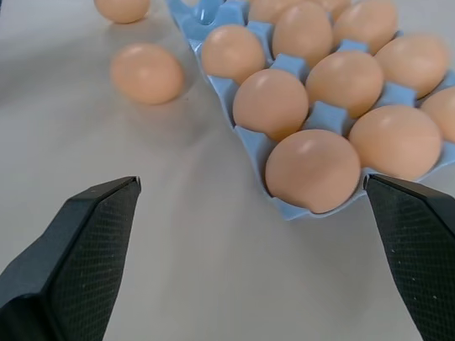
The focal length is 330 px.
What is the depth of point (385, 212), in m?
0.092
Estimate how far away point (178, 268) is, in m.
0.157
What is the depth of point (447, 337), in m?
0.065
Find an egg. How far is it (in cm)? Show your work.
Position in the image: (312, 168)
Edges: (271, 153), (357, 185)
Size in the image = sqrt((357 - 271)^2 + (185 - 153)^2) = 92 px
Actual size ≈ 4.3 cm
Depth = focal length * actual size / size in the image = 330 * 4.3 / 92 = 15.4 cm
